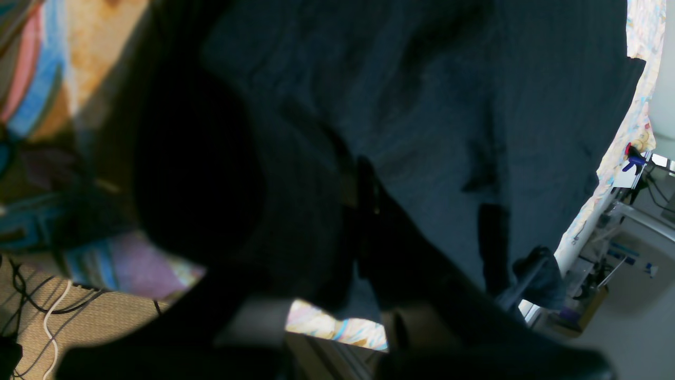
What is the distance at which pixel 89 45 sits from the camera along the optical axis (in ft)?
0.201

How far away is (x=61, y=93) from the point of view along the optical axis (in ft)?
0.203

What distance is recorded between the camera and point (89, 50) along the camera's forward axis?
62 mm

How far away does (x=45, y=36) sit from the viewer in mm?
57

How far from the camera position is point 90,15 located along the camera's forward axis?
0.059 m
